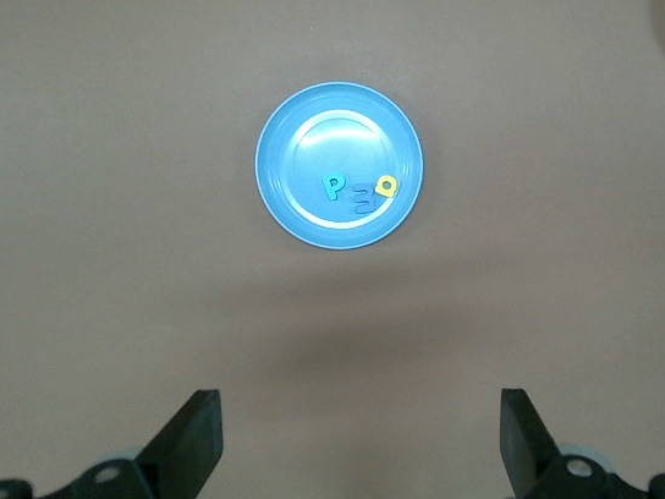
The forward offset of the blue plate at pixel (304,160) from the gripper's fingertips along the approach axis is 42.2 cm.
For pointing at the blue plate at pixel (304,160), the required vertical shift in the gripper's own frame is up.
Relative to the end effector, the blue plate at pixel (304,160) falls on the left.
